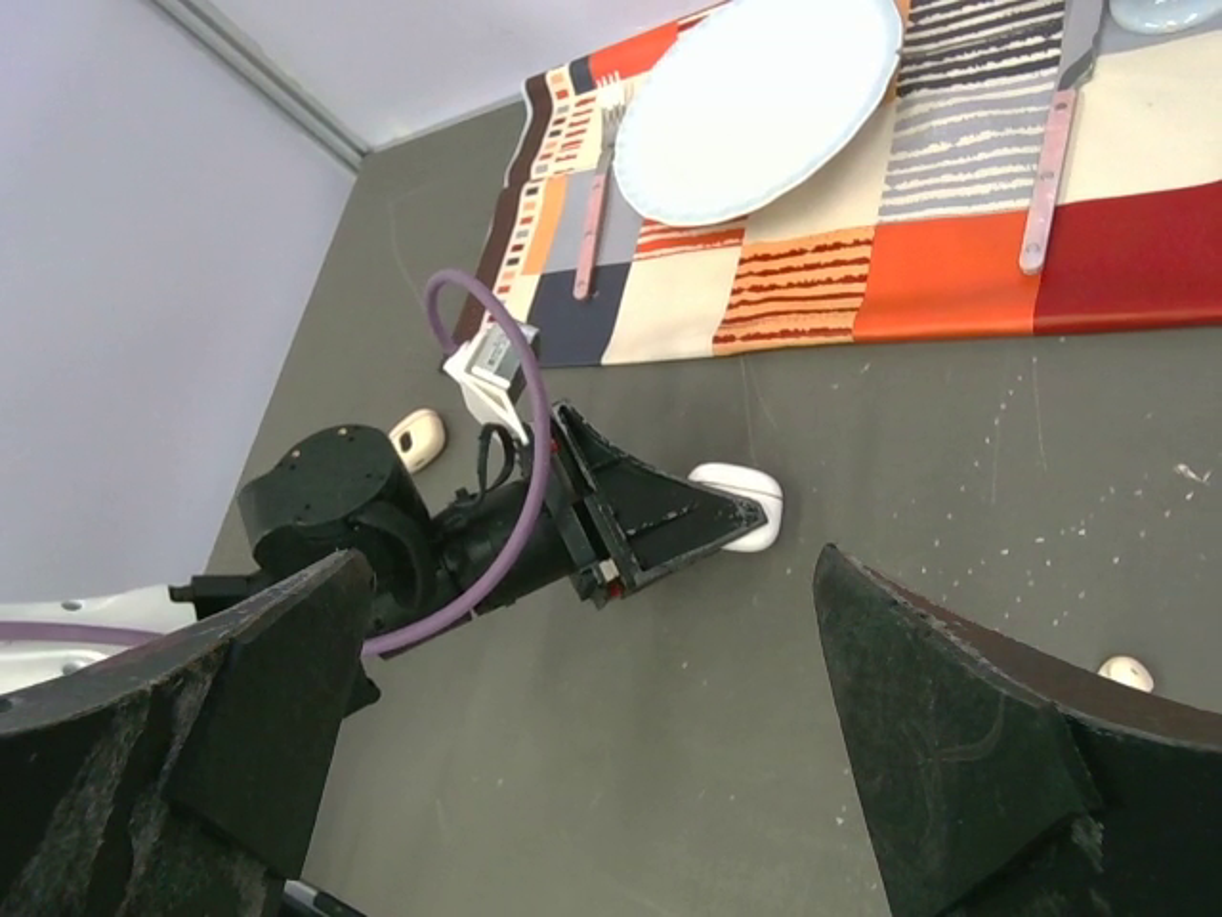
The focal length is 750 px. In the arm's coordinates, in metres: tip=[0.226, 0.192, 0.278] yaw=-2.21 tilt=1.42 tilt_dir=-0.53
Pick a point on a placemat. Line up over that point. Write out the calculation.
Placemat: pixel (892, 247)
Going straight down, the gripper lands at: (910, 746)
Error right in the picture: about 0.046 m (as if seen from straight overhead; perspective puts the point's pixel left of the landing spot)
Error up in the picture: about 0.276 m
Picture right, in the arm's axes = (cos(yaw), sin(yaw)) = (cos(-2.21), sin(-2.21)) = (-0.597, -0.803)
Picture up, in the arm's axes = (-sin(yaw), cos(yaw)) = (0.803, -0.597)
Move = error right * picture right + error up * picture up = 0.046 * (-0.597, -0.803) + 0.276 * (0.803, -0.597) = (0.194, -0.202) m
New position = tip + move = (0.226, 0.192) + (0.194, -0.202) = (0.420, -0.010) m
Distance to move = sqrt(0.194^2 + (-0.202)^2) = 0.280 m
Lined up already (within 0.02 m)? 0.280 >= 0.02, so no
